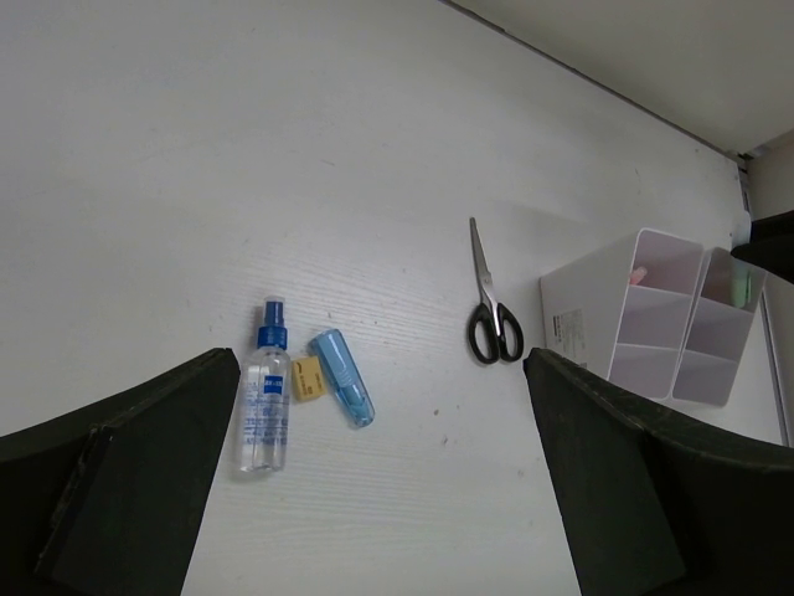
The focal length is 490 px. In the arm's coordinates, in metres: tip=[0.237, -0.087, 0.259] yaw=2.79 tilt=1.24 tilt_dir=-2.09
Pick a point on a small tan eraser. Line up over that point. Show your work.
Small tan eraser: pixel (307, 373)
Spot straight below the gripper: (254, 416)
Gap right in the image ≈ 0.041 m
Gap up in the image ≈ 0.036 m
Image right, in the arm's axes = (cos(yaw), sin(yaw)) = (cos(2.79), sin(2.79)) = (-0.939, 0.344)
Image up, in the arm's axes = (-sin(yaw), cos(yaw)) = (-0.344, -0.939)
Move = gap right · image right + gap up · image up = 0.041 · (-0.939, 0.344) + 0.036 · (-0.344, -0.939) = (-0.051, -0.020) m
Target = tip + move = (0.237, -0.087) + (-0.051, -0.020) = (0.186, -0.107) m
Distance to move = √((-0.051)² + (-0.020)²) = 0.055 m
Already lined up (within 0.02 m)? 0.055 ≥ 0.02, so no
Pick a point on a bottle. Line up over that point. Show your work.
Bottle: pixel (263, 394)
Spot straight below the gripper: (254, 416)
Gap right in the image ≈ 0.006 m
Gap up in the image ≈ 0.016 m
Image right, in the arm's axes = (cos(yaw), sin(yaw)) = (cos(2.79), sin(2.79)) = (-0.939, 0.344)
Image up, in the arm's axes = (-sin(yaw), cos(yaw)) = (-0.344, -0.939)
Move = gap right · image right + gap up · image up = 0.006 · (-0.939, 0.344) + 0.016 · (-0.344, -0.939) = (-0.011, -0.013) m
Target = tip + move = (0.237, -0.087) + (-0.011, -0.013) = (0.226, -0.100) m
Distance to move = √((-0.011)² + (-0.013)²) = 0.017 m
Already lined up (within 0.02 m)? 0.017 < 0.02, so yes
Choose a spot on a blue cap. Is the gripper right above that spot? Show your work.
Blue cap: pixel (329, 347)
Spot straight below the gripper: (254, 416)
Gap right in the image ≈ 0.057 m
Gap up in the image ≈ 0.058 m
Image right, in the arm's axes = (cos(yaw), sin(yaw)) = (cos(2.79), sin(2.79)) = (-0.939, 0.344)
Image up, in the arm's axes = (-sin(yaw), cos(yaw)) = (-0.344, -0.939)
Move = gap right · image right + gap up · image up = 0.057 · (-0.939, 0.344) + 0.058 · (-0.344, -0.939) = (-0.073, -0.035) m
Target = tip + move = (0.237, -0.087) + (-0.073, -0.035) = (0.164, -0.122) m
Distance to move = √((-0.073)² + (-0.035)²) = 0.081 m
Lined up (within 0.02 m)? 0.081 ≥ 0.02, so no
